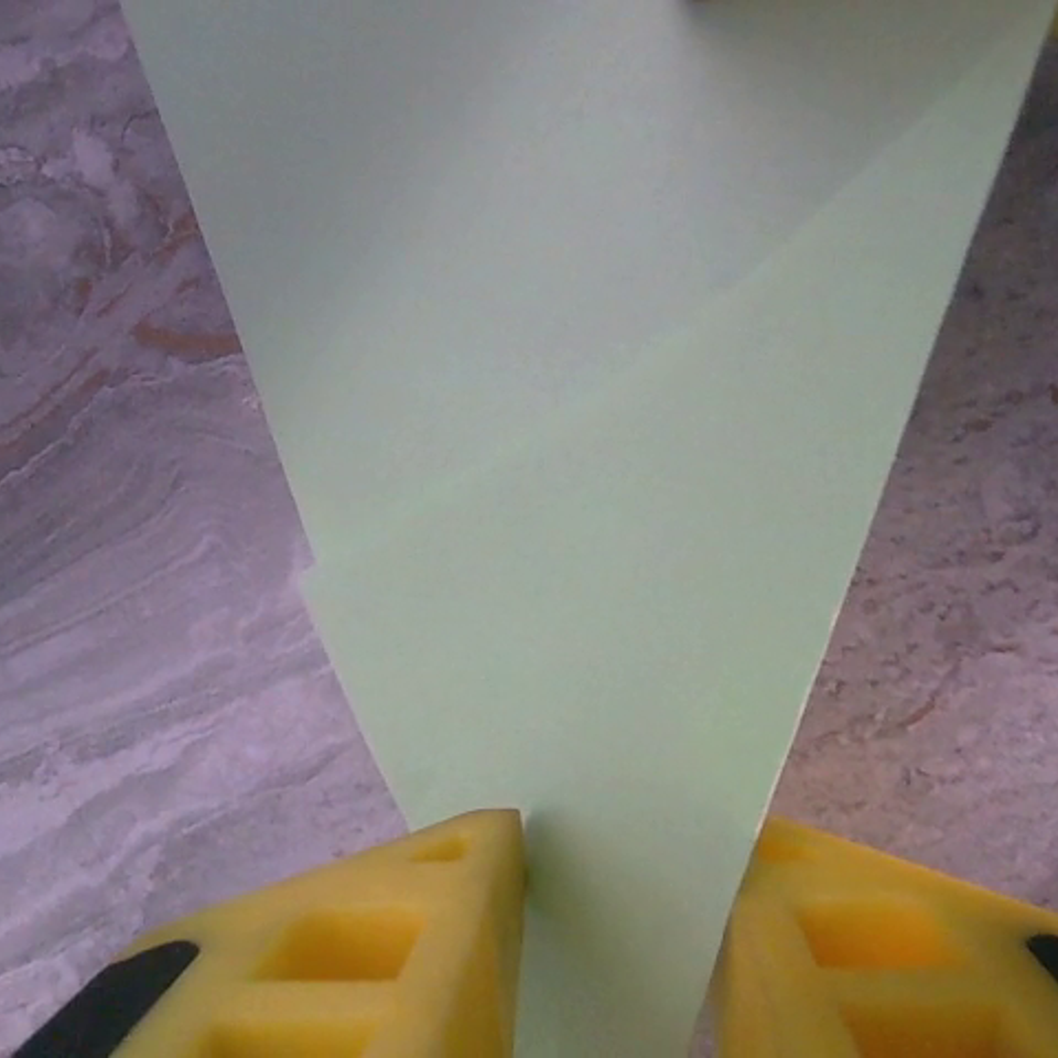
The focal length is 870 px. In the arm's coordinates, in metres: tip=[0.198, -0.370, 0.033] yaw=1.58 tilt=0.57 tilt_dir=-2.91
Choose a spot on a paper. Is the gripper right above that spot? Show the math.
Paper: pixel (589, 276)
Where the gripper would land: (605, 855)
Offset right in the image ≈ -0.003 m
Offset up in the image ≈ 0.068 m
Image right, in the arm's axes = (cos(yaw), sin(yaw)) = (cos(1.58), sin(1.58)) = (-0.009, 1.000)
Image up, in the arm's axes = (-sin(yaw), cos(yaw)) = (-1.000, -0.009)
Move = offset right × image right + offset up × image up = -0.003 × (-0.009, 1.000) + 0.068 × (-1.000, -0.009) = (-0.068, -0.004) m
Target = tip + move = (0.198, -0.370) + (-0.068, -0.004) = (0.130, -0.374) m
Distance to move = √((-0.068)² + (-0.004)²) = 0.068 m
Lined up (within 0.02 m)? 0.068 ≥ 0.02, so no
